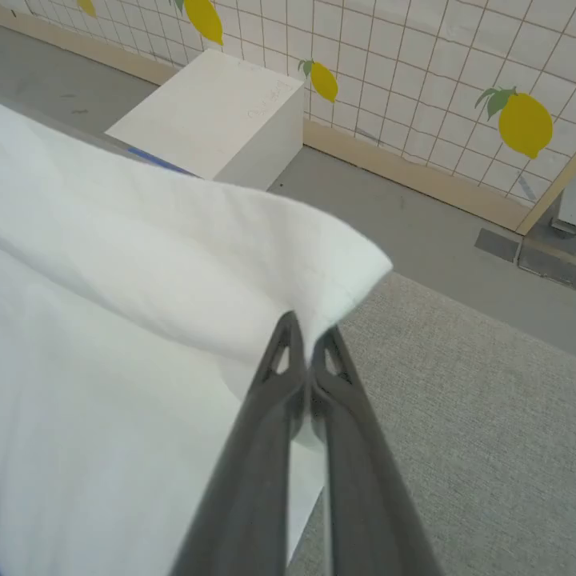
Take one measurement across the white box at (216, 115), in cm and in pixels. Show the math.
True size ≈ 30.0 cm
Edges: (153, 92), (300, 147)
Apparent size = √((300 - 153)² + (147 - 92)²) = 157 px
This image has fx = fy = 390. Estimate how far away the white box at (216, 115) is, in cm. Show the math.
Distance = focal length · true size / apparent size = 390 · 30.0 / 157 = 74.5 cm
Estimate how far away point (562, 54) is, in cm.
48.7
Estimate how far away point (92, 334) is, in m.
0.219
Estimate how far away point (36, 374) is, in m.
0.209
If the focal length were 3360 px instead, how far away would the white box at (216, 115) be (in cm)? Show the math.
Distance = focal length · true size / apparent size = 3360 · 30.0 / 157 = 642.0 cm
